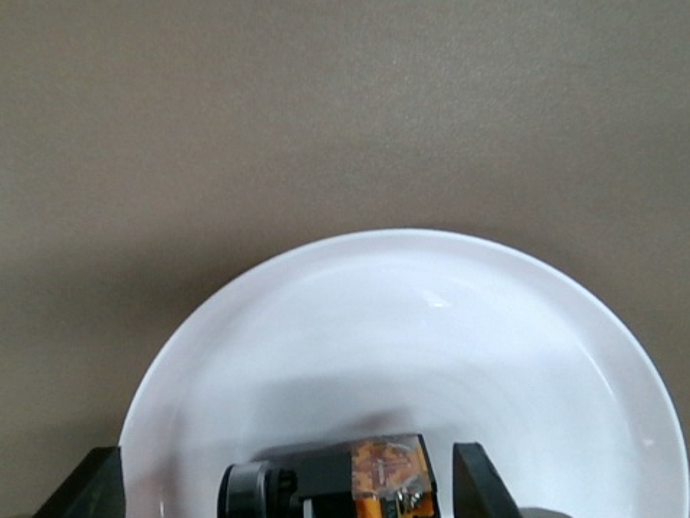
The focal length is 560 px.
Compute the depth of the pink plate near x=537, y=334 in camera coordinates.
18.8 cm.
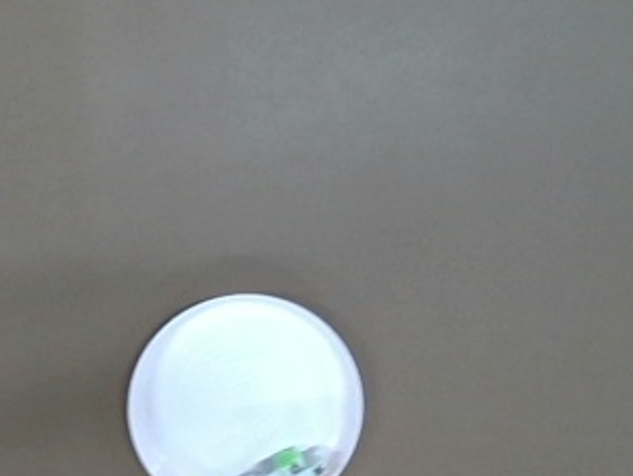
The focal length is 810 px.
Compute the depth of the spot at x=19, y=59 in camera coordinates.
60.3 cm.
